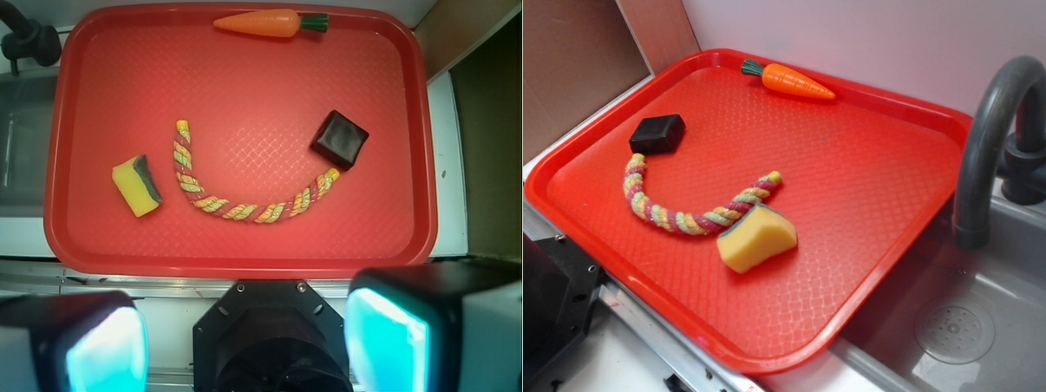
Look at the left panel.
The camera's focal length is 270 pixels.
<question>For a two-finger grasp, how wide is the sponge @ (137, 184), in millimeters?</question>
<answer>I'd say 31 mm.</answer>
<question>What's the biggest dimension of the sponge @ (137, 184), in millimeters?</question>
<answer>About 53 mm, I think.</answer>
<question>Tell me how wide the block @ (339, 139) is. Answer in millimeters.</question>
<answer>I'd say 47 mm.</answer>
